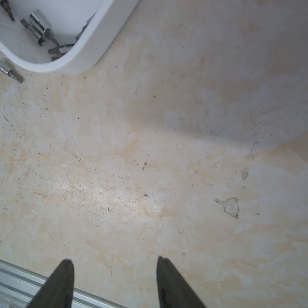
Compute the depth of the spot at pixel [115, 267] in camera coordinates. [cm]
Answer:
Roughly 23.2 cm.
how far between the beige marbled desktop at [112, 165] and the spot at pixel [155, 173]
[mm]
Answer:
approx 52 mm
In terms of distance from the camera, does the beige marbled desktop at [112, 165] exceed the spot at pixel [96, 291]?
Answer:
No.
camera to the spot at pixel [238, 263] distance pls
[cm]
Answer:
22.4 cm or so.
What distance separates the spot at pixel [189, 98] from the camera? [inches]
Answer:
Somewhere near 7.6 in.
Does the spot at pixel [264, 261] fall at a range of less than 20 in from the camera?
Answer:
Yes.
